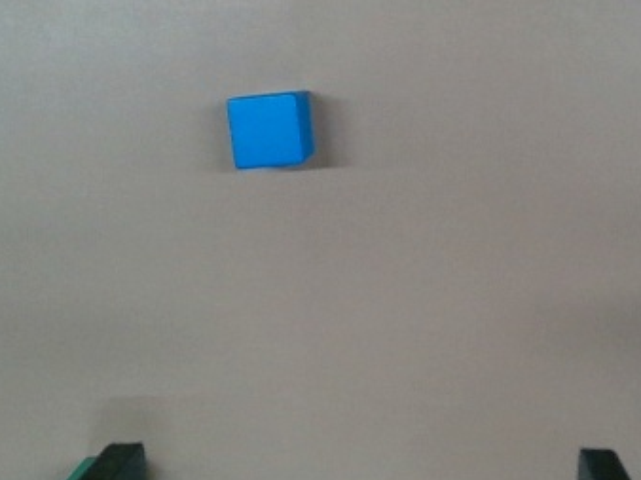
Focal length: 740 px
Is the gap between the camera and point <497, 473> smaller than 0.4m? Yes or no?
no

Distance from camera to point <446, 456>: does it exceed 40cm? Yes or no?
yes

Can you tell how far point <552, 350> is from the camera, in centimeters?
Its depth is about 57.1cm.

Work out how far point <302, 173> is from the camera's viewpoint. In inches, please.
22.3in.

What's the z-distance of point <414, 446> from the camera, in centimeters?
Around 61.1cm.

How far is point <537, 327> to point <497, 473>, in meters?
Around 0.132m.

